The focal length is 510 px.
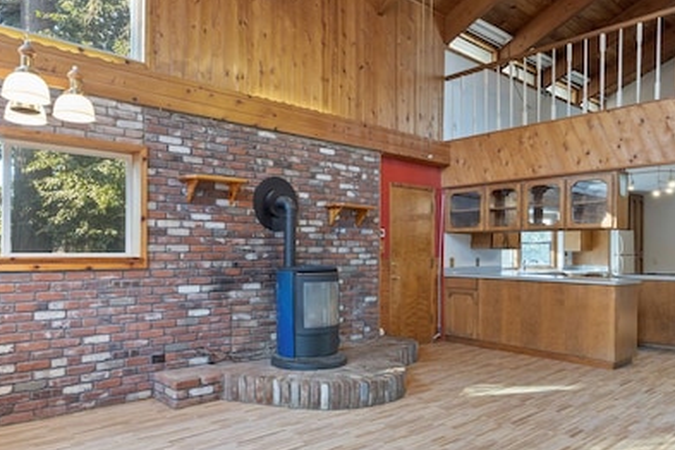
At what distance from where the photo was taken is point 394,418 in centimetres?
364

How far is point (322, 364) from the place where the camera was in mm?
4240

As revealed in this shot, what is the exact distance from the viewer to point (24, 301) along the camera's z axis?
3.56 metres

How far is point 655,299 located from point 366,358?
415cm

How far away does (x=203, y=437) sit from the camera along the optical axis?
3.26 metres

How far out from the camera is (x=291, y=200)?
4.43 meters

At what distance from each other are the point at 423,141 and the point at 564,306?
2606 millimetres

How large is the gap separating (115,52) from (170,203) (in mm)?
1293

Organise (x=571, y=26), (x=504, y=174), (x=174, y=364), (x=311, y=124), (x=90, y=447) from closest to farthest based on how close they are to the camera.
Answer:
1. (x=90, y=447)
2. (x=174, y=364)
3. (x=311, y=124)
4. (x=504, y=174)
5. (x=571, y=26)

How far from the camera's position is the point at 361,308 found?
5803 mm

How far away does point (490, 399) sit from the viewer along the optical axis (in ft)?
13.7

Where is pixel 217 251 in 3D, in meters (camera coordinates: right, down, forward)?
(-1.10, 0.25, 4.60)

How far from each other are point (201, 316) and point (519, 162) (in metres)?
4.15

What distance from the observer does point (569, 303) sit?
5.67 m

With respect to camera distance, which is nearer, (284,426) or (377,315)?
(284,426)

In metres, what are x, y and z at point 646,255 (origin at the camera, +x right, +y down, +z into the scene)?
(5.45, 0.54, 9.01)

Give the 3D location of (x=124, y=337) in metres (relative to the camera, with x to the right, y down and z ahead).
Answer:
(-1.71, 0.91, 4.01)

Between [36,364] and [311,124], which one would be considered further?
[311,124]

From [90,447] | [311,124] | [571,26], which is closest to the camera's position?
[90,447]

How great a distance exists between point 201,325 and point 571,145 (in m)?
4.42

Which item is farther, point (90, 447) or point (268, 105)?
point (268, 105)

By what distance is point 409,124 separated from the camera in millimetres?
6546

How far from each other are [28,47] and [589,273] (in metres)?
6.46
